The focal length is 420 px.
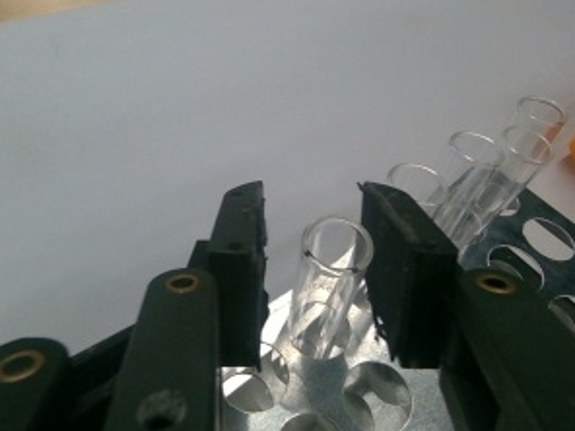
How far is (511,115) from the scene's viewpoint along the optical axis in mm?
327

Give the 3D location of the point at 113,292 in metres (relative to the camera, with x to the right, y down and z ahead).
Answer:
(-0.082, 0.036, 0.194)

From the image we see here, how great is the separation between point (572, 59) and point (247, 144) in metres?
0.327

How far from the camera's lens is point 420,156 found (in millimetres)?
284

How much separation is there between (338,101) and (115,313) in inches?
8.20

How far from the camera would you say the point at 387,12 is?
15.74 inches

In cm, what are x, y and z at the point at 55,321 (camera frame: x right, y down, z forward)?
(-10.3, 4.7, 18.1)

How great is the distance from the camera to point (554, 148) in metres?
0.310

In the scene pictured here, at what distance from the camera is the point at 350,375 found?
0.114 meters

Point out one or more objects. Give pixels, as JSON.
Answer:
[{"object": "clear glass test tube", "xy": [331, 274]}]

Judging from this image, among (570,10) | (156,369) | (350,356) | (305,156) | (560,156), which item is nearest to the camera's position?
(156,369)

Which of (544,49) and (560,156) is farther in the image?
(544,49)

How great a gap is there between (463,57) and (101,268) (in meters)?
0.337

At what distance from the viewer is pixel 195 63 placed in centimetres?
30.9

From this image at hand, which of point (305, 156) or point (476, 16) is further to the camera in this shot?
point (476, 16)

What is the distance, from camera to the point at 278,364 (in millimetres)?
97

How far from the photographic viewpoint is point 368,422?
0.109 meters

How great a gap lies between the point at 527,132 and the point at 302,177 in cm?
13.5
